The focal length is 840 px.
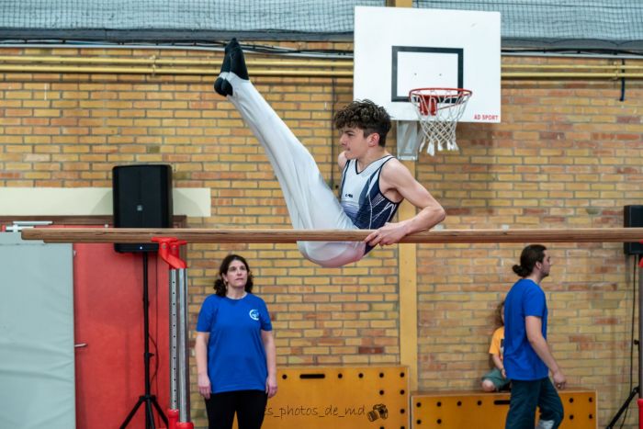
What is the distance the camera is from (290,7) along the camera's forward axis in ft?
24.1

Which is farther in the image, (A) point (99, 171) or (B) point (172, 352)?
(A) point (99, 171)

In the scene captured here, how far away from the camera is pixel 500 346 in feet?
23.2

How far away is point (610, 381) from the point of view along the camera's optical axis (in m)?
7.37

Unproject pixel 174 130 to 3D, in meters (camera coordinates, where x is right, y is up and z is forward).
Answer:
(-1.26, 0.71, 7.13)

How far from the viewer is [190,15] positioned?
23.7 feet

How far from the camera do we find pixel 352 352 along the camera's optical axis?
7.19 meters

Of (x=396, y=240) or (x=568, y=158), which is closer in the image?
(x=396, y=240)

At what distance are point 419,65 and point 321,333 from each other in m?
2.39

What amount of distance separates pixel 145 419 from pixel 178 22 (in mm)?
3353

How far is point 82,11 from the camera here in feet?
23.5

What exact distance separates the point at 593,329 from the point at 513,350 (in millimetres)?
2214

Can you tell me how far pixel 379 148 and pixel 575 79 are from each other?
373 cm

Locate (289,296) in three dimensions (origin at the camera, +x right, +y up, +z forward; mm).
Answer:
(-271, -699, 7160)

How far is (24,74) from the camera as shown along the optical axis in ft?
23.1

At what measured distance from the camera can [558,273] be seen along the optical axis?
7.36 meters

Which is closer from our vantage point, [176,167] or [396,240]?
[396,240]

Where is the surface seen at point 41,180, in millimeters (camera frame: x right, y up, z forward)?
(-2351, 286, 7039)

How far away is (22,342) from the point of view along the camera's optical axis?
22.1ft

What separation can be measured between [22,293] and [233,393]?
2.41 metres

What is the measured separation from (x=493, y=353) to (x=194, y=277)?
2607mm
